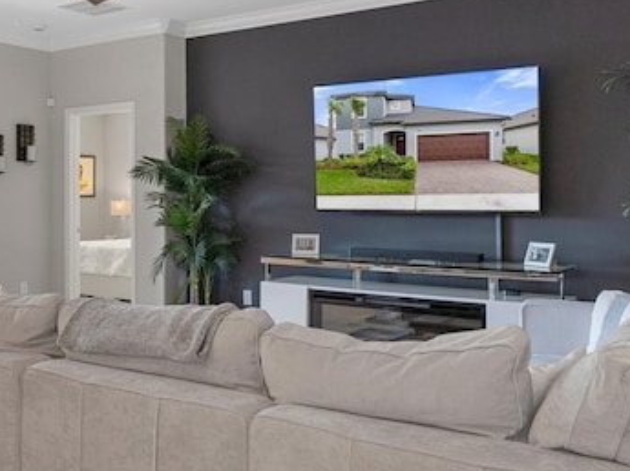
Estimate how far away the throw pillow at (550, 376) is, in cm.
174.0
